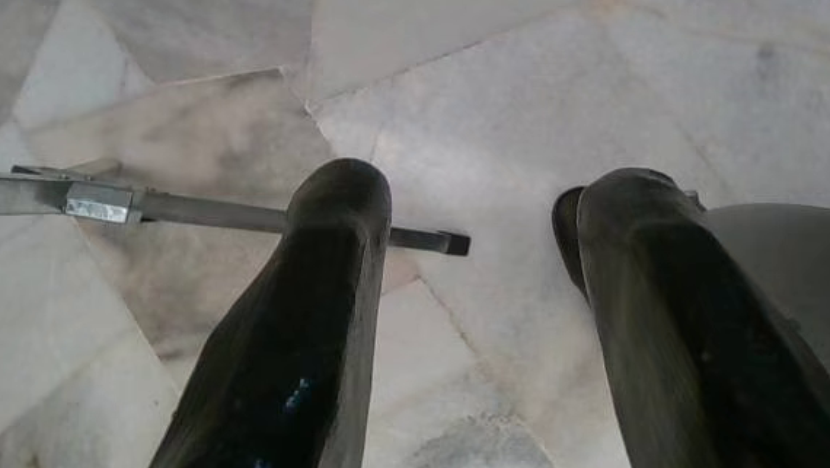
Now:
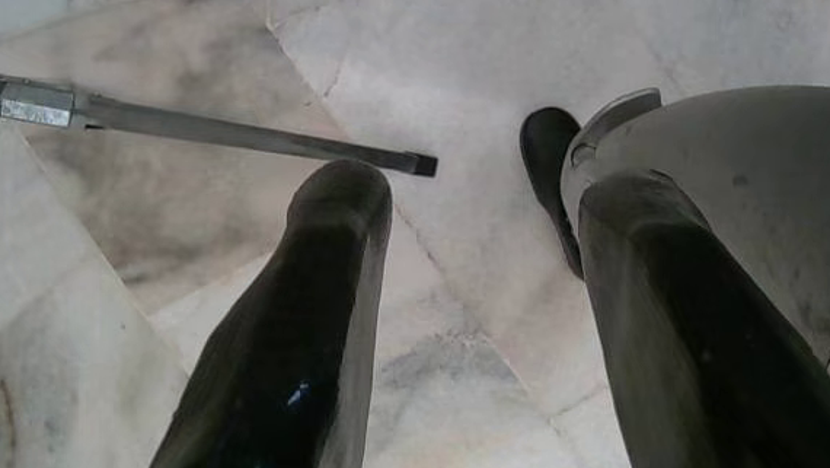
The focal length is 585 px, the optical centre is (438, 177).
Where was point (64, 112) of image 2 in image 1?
[123, 209]
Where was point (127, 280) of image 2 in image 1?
[162, 356]
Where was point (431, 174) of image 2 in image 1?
[464, 253]
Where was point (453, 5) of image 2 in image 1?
[485, 88]
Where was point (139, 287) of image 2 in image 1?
[173, 364]
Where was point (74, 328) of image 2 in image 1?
[109, 404]
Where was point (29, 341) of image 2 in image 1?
[64, 417]
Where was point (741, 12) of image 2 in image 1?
[770, 93]
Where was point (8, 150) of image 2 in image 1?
[56, 227]
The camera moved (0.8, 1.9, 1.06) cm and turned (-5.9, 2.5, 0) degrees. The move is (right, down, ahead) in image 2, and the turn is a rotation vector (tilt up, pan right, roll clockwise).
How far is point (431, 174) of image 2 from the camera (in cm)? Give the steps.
Match in image 1: (464, 253)
Lens distortion: small
Corrected for the turn = (464, 253) rotated by (5.9, -2.5, 0) degrees = (438, 192)
Shift in y = 192 - 174 = 18 px
Pixels from centre = 192 - 177 = 15 px
Depth = (focal length * move down - pixels from centre * move ahead) / shift = (585 * 1.9 - 15 * 1.06) / 18 = (1111.5 - 15.9) / 18 = 1095.6 / 18 = 60.9 cm
